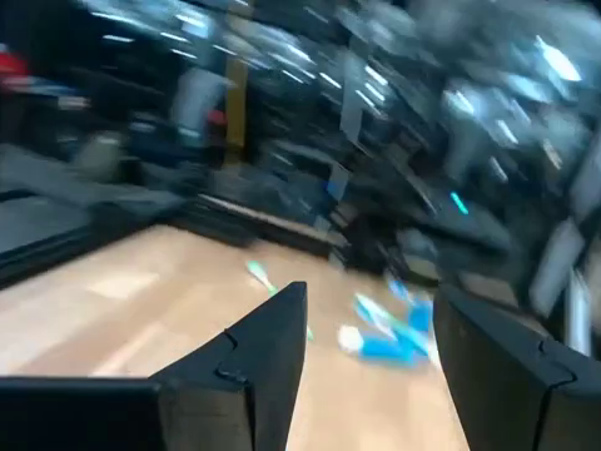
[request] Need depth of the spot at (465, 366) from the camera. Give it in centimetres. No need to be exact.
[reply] 8
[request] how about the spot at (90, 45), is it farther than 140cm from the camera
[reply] Yes
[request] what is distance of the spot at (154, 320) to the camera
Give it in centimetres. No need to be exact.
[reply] 44
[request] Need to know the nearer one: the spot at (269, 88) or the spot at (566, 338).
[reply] spot at (566, 338)
